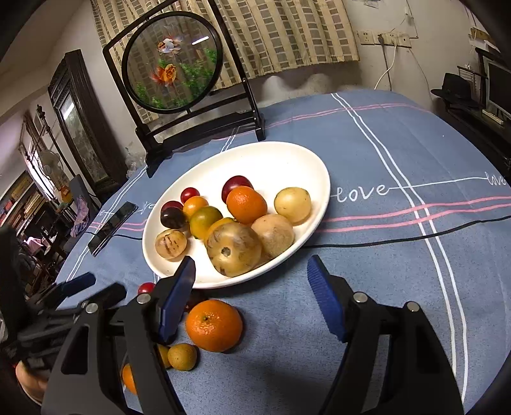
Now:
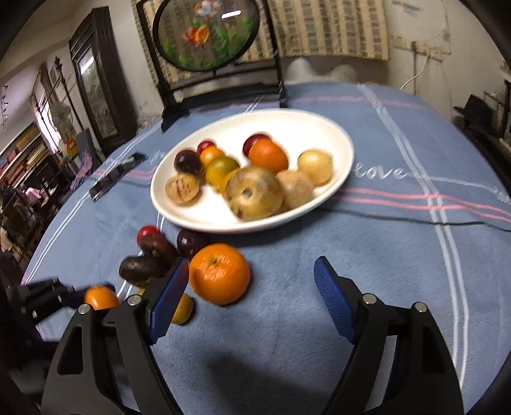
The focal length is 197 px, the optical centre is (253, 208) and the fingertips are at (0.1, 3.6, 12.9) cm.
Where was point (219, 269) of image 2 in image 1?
[211, 324]
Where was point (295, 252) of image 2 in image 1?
[282, 295]
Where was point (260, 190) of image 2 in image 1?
[237, 247]
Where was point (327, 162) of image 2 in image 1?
[304, 199]
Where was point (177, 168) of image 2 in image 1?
[163, 224]
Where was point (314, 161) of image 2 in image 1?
[289, 202]
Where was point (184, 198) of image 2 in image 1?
[173, 253]
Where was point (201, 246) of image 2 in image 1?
[195, 302]
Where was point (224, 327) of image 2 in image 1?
[227, 370]
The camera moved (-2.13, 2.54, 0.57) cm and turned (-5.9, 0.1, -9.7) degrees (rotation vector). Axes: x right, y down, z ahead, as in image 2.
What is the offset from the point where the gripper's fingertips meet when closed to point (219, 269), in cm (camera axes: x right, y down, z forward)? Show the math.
Same point in image 1: (211, 324)
Lens distortion: too large to triangulate
Depth ≈ 12.4 cm
Right of the camera ≈ -2.2 cm
Down from the camera ≈ 4.0 cm
Offset = (right, down, depth) − fingertips = (-2.2, 4.0, 12.4) − (0.1, 3.6, 12.9) = (-2.3, 0.4, -0.5) cm
Between the fingers? maybe
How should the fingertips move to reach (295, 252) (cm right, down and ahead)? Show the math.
Same point in image 1: (282, 295)
Lens distortion: small
With the camera's turn undone = (282, 295) rotated by (5.9, -0.1, 9.7) degrees = (268, 275)
Parallax in x = 268 − 295 = -27 px
Pixels from centre = 268 − 253 = 15 px
Depth = (focal length × move right − pixels from centre × move ahead) ÷ parallax = (197 × (-2.13) − 15 × 0.57) ÷ (-27) = (-419.61 − 8.55) ÷ (-27) = -428.16 ÷ (-27) = 15.9 cm
Right of the camera ≈ 3.5 cm
Down from the camera ≈ 3.7 cm
Offset = (right, down, depth) − fingertips = (3.5, 3.7, 15.9) − (0.1, 3.6, 12.9) = (3.4, 0.1, 3.0) cm
Between the fingers? no
